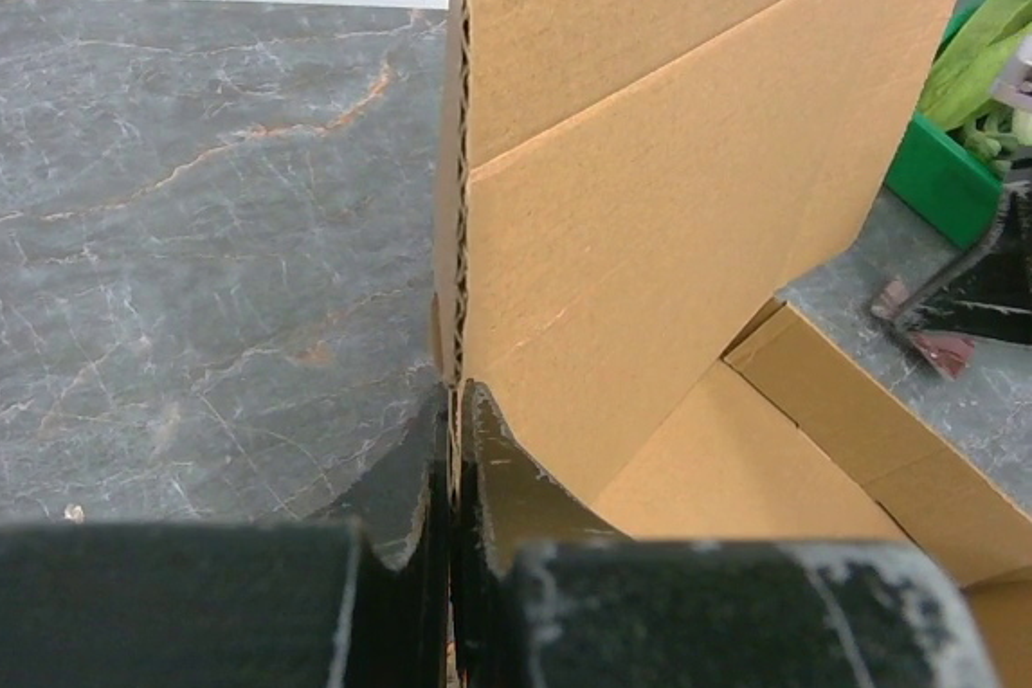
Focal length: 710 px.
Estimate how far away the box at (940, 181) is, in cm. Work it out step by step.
Actual size: about 5.9 cm
Edges: (917, 211), (966, 151)
Size in pixels = sqrt((966 - 917)^2 + (211 - 151)^2) = 77 px
Depth = focal length * actual size / size in pixels = 710 * 5.9 / 77 = 54.4 cm
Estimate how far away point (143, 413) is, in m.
0.324
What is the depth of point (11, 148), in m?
0.374
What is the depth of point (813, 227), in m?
0.327
